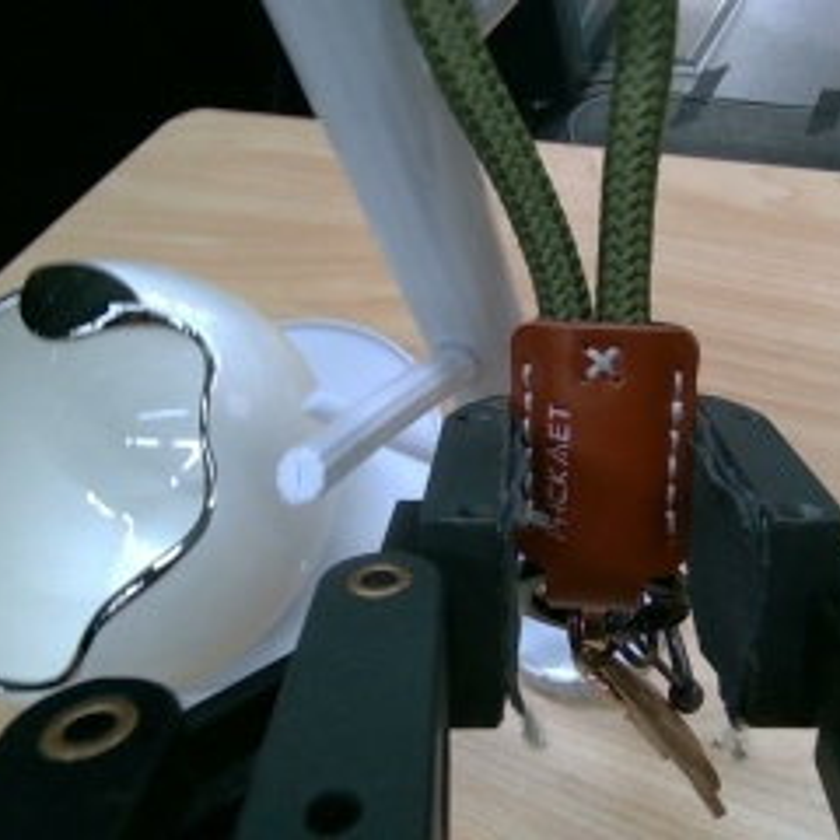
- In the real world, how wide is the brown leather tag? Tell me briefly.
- Around 2cm, I'd say.
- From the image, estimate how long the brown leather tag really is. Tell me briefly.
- About 3cm.
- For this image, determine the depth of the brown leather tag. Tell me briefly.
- Looks like 8cm.
